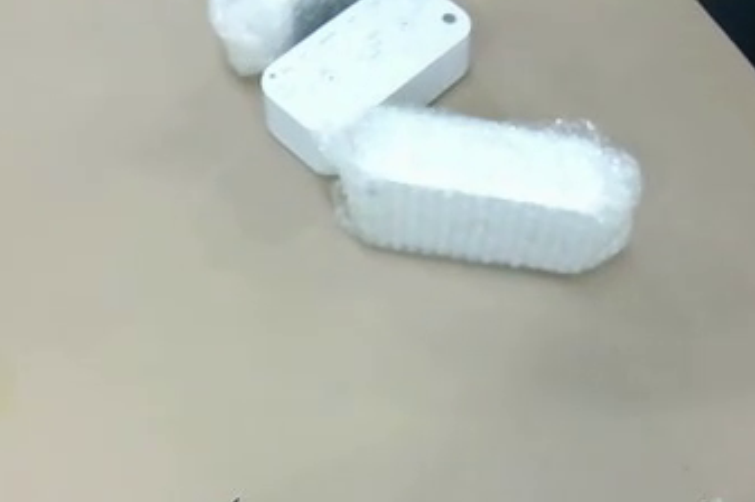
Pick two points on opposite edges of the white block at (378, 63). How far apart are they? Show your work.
Actual span ≈ 14.4 cm
Edges: (275, 135), (459, 7)
Apparent span = sqrt((459 - 275)^2 + (135 - 7)^2) = 224 px
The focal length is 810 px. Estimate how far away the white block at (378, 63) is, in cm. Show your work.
Depth = focal length * actual span / apparent span = 810 * 14.4 / 224 = 52.1 cm
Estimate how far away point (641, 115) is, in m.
0.53
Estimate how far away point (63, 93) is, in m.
0.52
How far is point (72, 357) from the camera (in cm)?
44.5
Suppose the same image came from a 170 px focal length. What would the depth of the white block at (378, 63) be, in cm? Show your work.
Depth = focal length * actual span / apparent span = 170 * 14.4 / 224 = 10.9 cm
